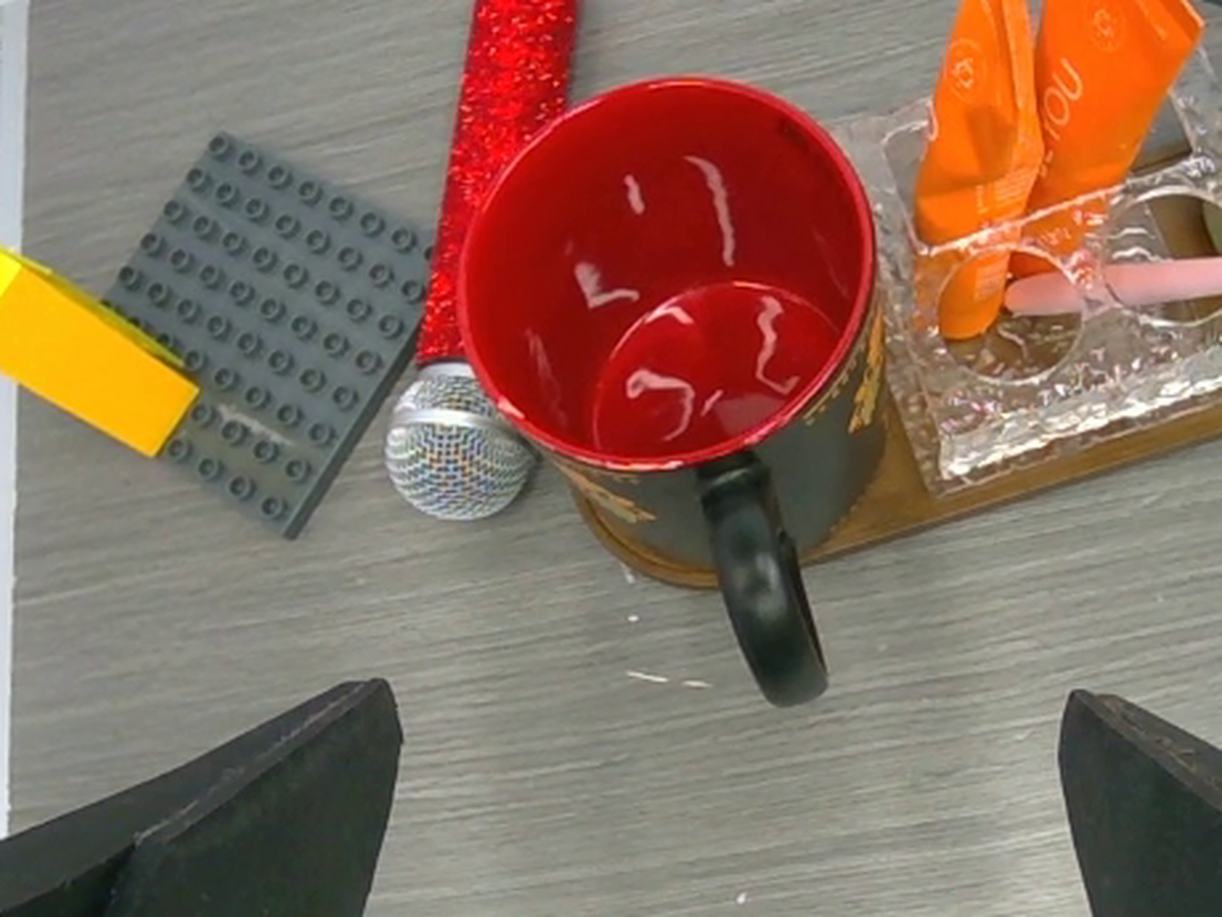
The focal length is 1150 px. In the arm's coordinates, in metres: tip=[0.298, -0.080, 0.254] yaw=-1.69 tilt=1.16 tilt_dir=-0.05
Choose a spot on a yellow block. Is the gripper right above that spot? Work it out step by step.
Yellow block: pixel (6, 324)
Going straight down, the gripper lands at: (836, 824)
Error right in the picture ≈ -0.247 m
Error up in the picture ≈ 0.147 m
Picture right, in the arm's axes = (cos(yaw), sin(yaw)) = (cos(-1.69), sin(-1.69)) = (-0.119, -0.993)
Picture up, in the arm's axes = (-sin(yaw), cos(yaw)) = (0.993, -0.119)
Move = error right · picture right + error up · picture up = -0.247 · (-0.119, -0.993) + 0.147 · (0.993, -0.119) = (0.175, 0.228) m
Goal = tip + move = (0.298, -0.080) + (0.175, 0.228) = (0.473, 0.148) m
Distance to move = √(0.175² + 0.228²) = 0.287 m
Lined up (within 0.02 m)? 0.287 ≥ 0.02, so no
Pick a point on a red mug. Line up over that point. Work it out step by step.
Red mug: pixel (682, 276)
Going straight down, the gripper lands at: (836, 824)
Error right in the picture ≈ -0.041 m
Error up in the picture ≈ 0.168 m
Picture right, in the arm's axes = (cos(yaw), sin(yaw)) = (cos(-1.69), sin(-1.69)) = (-0.119, -0.993)
Picture up, in the arm's axes = (-sin(yaw), cos(yaw)) = (0.993, -0.119)
Move = error right · picture right + error up · picture up = -0.041 · (-0.119, -0.993) + 0.168 · (0.993, -0.119) = (0.172, 0.021) m
Goal = tip + move = (0.298, -0.080) + (0.172, 0.021) = (0.470, -0.059) m
Distance to move = √(0.172² + 0.021²) = 0.173 m
Lined up before moving (within 0.02 m)? 0.173 ≥ 0.02, so no
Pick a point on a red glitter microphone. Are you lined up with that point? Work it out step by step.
Red glitter microphone: pixel (512, 91)
Going straight down, the gripper lands at: (836, 824)
Error right in the picture ≈ -0.110 m
Error up in the picture ≈ 0.262 m
Picture right, in the arm's axes = (cos(yaw), sin(yaw)) = (cos(-1.69), sin(-1.69)) = (-0.119, -0.993)
Picture up, in the arm's axes = (-sin(yaw), cos(yaw)) = (0.993, -0.119)
Move = error right · picture right + error up · picture up = -0.110 · (-0.119, -0.993) + 0.262 · (0.993, -0.119) = (0.273, 0.078) m
Goal = tip + move = (0.298, -0.080) + (0.273, 0.078) = (0.571, -0.002) m
Distance to move = √(0.273² + 0.078²) = 0.284 m
Lined up (within 0.02 m)? 0.284 ≥ 0.02, so no
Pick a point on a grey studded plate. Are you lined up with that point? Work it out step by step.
Grey studded plate: pixel (271, 329)
Going straight down, the gripper lands at: (836, 824)
Error right in the picture ≈ -0.212 m
Error up in the picture ≈ 0.187 m
Picture right, in the arm's axes = (cos(yaw), sin(yaw)) = (cos(-1.69), sin(-1.69)) = (-0.119, -0.993)
Picture up, in the arm's axes = (-sin(yaw), cos(yaw)) = (0.993, -0.119)
Move = error right · picture right + error up · picture up = -0.212 · (-0.119, -0.993) + 0.187 · (0.993, -0.119) = (0.211, 0.188) m
Goal = tip + move = (0.298, -0.080) + (0.211, 0.188) = (0.509, 0.108) m
Distance to move = √(0.211² + 0.188²) = 0.283 m
Lined up (within 0.02 m)? 0.283 ≥ 0.02, so no
